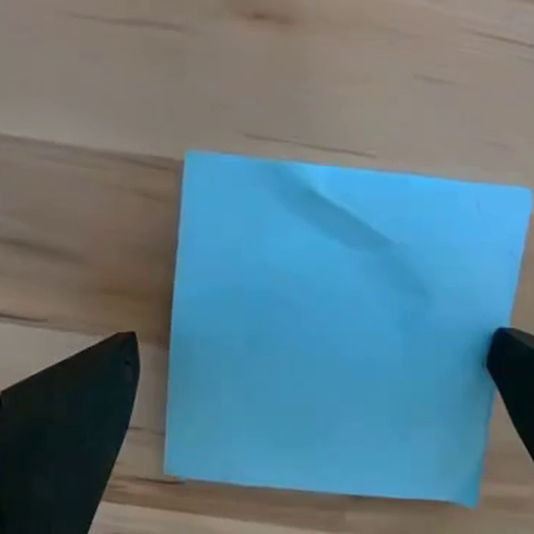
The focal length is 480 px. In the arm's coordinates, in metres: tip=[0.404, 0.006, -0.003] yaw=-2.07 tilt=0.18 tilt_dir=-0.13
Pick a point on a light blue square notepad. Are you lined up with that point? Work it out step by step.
Light blue square notepad: pixel (349, 264)
Where the gripper would land: (324, 351)
Error right in the image ≈ 0.005 m
Error up in the image ≈ 0.020 m
Image right, in the arm's axes = (cos(yaw), sin(yaw)) = (cos(-2.07), sin(-2.07)) = (-0.479, -0.878)
Image up, in the arm's axes = (-sin(yaw), cos(yaw)) = (0.878, -0.479)
Move = error right × image right + error up × image up = 0.005 × (-0.479, -0.878) + 0.020 × (0.878, -0.479) = (0.015, -0.014) m
New position = tip + move = (0.404, 0.006) + (0.015, -0.014) = (0.419, -0.008) m
Length of the move = √(0.015² + (-0.014)²) = 0.021 m
Lined up (within 0.02 m)? 0.021 ≥ 0.02, so no
